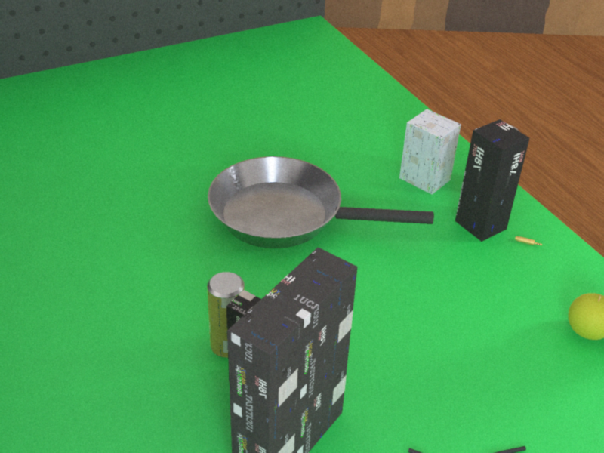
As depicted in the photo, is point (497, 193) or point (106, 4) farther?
point (106, 4)

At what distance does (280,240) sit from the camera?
1394mm

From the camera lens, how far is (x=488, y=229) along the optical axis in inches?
57.12

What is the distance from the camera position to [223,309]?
1.162 m

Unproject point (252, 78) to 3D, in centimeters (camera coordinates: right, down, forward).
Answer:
(-11.4, -33.9, 187.8)

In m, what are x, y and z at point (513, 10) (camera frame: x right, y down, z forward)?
(0.942, -0.959, 3.637)

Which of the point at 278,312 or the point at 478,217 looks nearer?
the point at 278,312

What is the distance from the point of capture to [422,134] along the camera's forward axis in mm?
1505

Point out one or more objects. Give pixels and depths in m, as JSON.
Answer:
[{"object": "pan", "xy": [287, 202], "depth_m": 1.522}]

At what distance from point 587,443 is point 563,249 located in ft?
1.365

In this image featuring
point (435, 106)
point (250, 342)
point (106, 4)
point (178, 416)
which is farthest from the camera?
point (435, 106)

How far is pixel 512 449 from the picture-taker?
1.116 meters

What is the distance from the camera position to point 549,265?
141.8 cm

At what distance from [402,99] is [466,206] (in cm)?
45.4

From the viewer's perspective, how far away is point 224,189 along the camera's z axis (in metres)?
1.518

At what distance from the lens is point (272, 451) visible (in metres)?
0.993

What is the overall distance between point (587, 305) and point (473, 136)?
33.6 centimetres

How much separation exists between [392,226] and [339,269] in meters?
0.528
